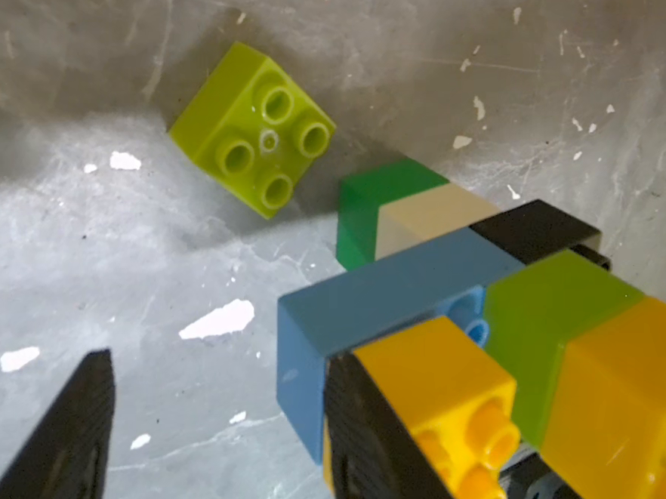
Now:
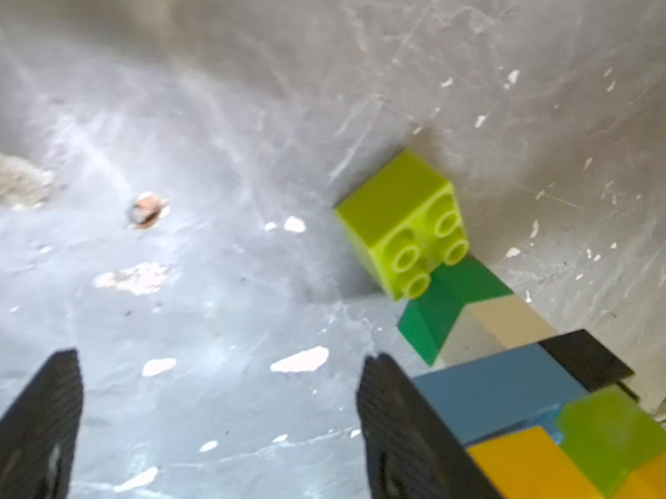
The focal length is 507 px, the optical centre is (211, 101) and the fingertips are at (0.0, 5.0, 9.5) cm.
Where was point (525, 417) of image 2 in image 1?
[428, 309]
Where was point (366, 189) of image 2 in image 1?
[196, 99]
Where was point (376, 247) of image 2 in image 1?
[197, 155]
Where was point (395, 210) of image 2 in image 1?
[217, 109]
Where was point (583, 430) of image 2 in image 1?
[513, 310]
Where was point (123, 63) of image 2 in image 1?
out of view
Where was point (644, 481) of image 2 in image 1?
[586, 352]
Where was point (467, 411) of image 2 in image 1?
[357, 318]
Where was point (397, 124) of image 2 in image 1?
[208, 16]
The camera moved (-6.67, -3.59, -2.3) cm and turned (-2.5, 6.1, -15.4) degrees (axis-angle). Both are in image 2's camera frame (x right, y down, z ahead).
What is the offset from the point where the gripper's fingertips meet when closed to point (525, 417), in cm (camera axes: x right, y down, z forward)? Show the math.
In image 1: (428, 309)
Lens distortion: small
With the camera's turn undone = (428, 309) rotated by (2.5, -6.1, 15.4) degrees = (308, 318)
Disparity in x = 308 - 525 = -217 px
Pixels from centre = 308 - 211 = 97 px
Depth = (focal length × move right - pixels from centre × move ahead) / disparity = (507 × (-6.67) - 97 × (-2.3)) / (-217) = (-3381.69 - (-223.1)) / (-217) = -3158.59 / (-217) = 14.6 cm
Right of the camera ≈ 9.1 cm
Down from the camera ≈ 8.6 cm
From the fingertips = (right, down, depth) - fingertips = (9.1, 8.6, 14.6) - (0.0, 5.0, 9.5) = (9.1, 3.6, 5.1) cm
Between the fingers? no
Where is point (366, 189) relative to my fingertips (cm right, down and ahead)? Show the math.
In image 1: (196, 99)
Lens distortion: small
With the camera's turn undone = (196, 99) rotated by (2.5, -6.1, 15.4) degrees = (146, 66)
Disparity in x = 146 - 366 = -220 px
Pixels from centre = 146 - 211 = -65 px
Depth = (focal length × move right - pixels from centre × move ahead) / disparity = (507 × (-6.67) - (-65) × (-2.3)) / (-220) = (-3381.69 - 149.5) / (-220) = -3531.19 / (-220) = 16.1 cm
Right of the camera ≈ 4.9 cm
Down from the camera ≈ 2.6 cm
From the fingertips = (right, down, depth) - fingertips = (4.9, 2.6, 16.1) - (0.0, 5.0, 9.5) = (4.9, -2.4, 6.6) cm
Between the fingers? no
